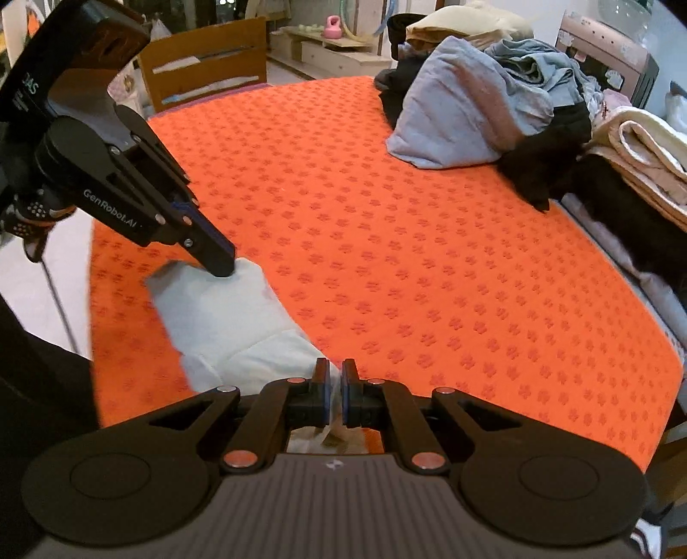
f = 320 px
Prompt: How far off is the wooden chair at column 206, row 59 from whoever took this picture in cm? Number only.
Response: 76.9

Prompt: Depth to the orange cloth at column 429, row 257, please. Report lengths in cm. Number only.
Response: 28.2

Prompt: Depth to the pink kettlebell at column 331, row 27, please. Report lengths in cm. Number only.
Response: 248.8

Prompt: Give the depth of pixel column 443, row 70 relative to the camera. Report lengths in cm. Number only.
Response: 30.8

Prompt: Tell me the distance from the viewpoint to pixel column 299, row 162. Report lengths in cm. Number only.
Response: 36.2

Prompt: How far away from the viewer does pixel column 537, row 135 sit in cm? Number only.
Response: 30.4

